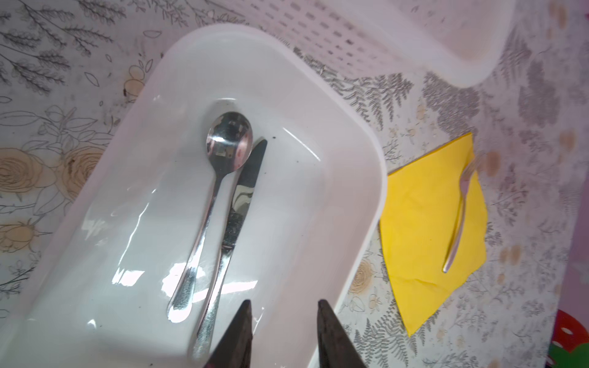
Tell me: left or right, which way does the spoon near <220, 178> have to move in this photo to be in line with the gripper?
right

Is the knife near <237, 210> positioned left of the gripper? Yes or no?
Yes

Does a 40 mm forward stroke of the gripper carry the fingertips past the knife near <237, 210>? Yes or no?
No

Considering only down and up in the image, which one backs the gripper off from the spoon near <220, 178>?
down

